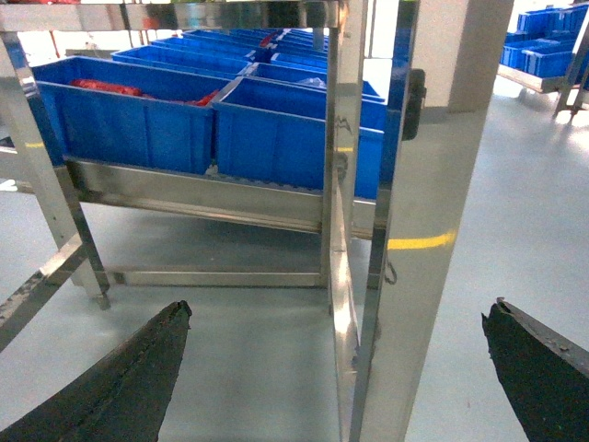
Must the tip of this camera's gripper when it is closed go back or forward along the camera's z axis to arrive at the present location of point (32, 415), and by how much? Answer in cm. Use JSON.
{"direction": "back", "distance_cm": 3.6}

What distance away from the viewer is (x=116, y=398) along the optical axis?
72mm

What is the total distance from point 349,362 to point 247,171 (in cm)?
52.2

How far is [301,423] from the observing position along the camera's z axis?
2.203 ft

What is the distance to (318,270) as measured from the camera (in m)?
0.940

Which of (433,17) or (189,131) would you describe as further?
(189,131)

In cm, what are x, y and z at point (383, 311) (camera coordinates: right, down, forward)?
(4.9, 4.8, 21.2)

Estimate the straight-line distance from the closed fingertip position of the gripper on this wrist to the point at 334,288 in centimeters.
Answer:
61.7

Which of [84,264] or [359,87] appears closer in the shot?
[359,87]

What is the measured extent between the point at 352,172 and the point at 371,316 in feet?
1.772

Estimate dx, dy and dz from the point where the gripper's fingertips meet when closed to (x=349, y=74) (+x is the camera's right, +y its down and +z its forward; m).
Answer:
(0.079, -0.291, 0.537)

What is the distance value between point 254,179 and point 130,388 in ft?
2.777

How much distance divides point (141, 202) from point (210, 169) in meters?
0.181

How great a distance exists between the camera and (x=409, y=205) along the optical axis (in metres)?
0.179

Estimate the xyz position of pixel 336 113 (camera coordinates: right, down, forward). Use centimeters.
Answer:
(7.0, -21.5, 69.0)

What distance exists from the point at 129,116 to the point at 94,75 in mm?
405

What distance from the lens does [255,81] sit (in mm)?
1090

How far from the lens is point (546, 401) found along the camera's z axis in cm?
7.7

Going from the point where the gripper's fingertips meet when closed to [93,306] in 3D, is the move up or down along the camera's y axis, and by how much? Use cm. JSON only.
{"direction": "down", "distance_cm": 17.3}

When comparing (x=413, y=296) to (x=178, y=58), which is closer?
(x=413, y=296)

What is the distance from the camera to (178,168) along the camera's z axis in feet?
2.905

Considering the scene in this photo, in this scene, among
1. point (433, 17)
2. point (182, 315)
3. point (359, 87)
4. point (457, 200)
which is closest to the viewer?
point (182, 315)

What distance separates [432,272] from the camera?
194mm

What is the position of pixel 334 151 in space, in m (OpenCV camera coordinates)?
(0.069, -0.150, 0.718)

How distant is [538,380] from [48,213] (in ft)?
3.200

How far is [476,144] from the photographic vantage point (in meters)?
0.161

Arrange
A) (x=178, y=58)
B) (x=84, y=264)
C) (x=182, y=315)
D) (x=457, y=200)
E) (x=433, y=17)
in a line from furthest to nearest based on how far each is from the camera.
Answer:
(x=178, y=58) → (x=84, y=264) → (x=457, y=200) → (x=433, y=17) → (x=182, y=315)
